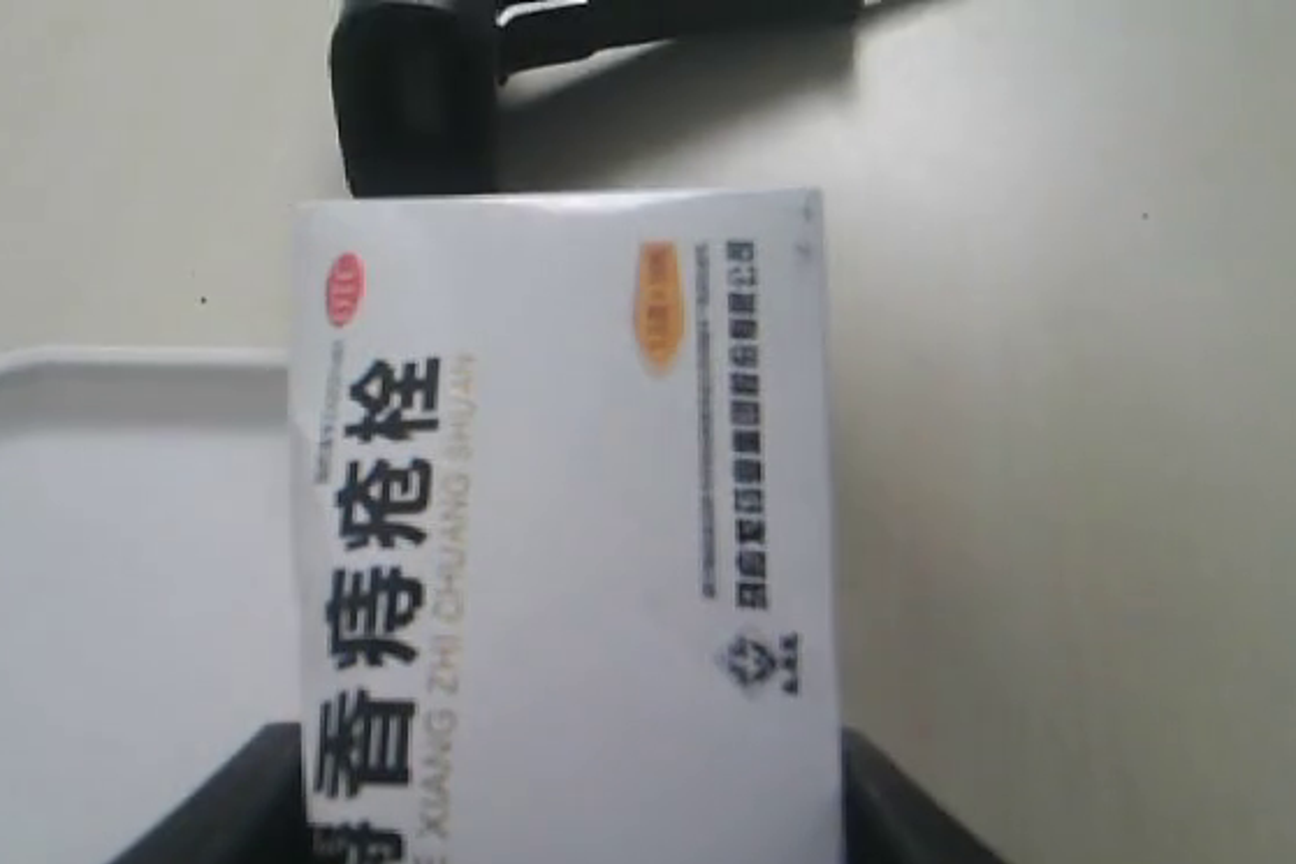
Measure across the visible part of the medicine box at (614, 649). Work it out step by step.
Actual span ≈ 5.1 cm
Edge pixels: (302, 649), (835, 649)
Span in pixels = 835 - 302 = 533 px
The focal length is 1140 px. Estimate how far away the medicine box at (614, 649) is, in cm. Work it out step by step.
Distance = focal length · actual span / span in pixels = 1140 · 5.1 / 533 = 10.9 cm
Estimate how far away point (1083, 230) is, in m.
0.291
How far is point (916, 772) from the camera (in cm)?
22.3
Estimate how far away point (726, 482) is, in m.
0.112
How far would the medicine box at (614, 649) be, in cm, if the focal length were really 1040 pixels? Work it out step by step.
Distance = focal length · actual span / span in pixels = 1040 · 5.1 / 533 = 10.0 cm
